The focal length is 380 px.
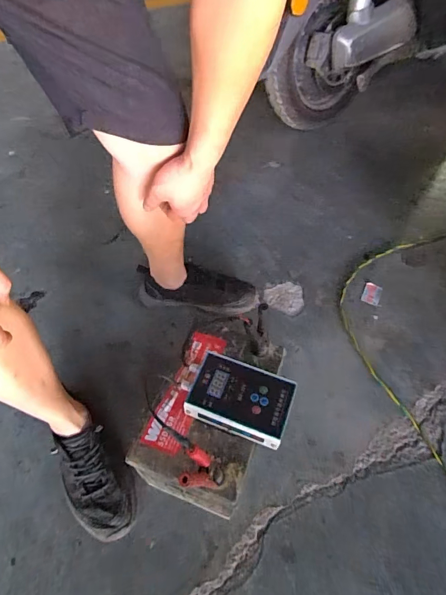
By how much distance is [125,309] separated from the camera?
89.9 centimetres

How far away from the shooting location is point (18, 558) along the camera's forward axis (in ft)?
2.068

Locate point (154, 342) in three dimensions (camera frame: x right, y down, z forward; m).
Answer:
(-0.156, 0.102, 0.867)

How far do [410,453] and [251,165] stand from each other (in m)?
0.928

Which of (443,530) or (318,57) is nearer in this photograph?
(443,530)

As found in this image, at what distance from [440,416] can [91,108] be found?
32.15 inches

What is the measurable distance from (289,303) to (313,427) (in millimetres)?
302

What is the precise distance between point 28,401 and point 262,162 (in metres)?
1.018

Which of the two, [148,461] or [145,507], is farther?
[145,507]

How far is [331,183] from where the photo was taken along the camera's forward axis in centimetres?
126.9

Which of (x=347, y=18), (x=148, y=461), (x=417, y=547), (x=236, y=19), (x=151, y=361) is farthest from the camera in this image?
(x=347, y=18)

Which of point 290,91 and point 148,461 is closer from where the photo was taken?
point 148,461

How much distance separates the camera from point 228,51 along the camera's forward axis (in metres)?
0.380

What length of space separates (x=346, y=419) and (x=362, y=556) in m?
0.226

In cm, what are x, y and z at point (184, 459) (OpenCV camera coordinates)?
(-5.3, 22.5, 52.9)

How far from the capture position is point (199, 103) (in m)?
0.438

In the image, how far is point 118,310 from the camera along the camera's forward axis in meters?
0.896

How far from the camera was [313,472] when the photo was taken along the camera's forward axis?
2.311 feet

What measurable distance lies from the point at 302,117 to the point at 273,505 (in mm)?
1160

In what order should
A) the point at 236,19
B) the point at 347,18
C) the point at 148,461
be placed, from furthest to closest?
1. the point at 347,18
2. the point at 148,461
3. the point at 236,19

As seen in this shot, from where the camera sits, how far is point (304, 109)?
1261 mm

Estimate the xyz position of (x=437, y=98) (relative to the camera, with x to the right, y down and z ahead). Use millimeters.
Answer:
(840, -778, 1490)

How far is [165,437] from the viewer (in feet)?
1.796
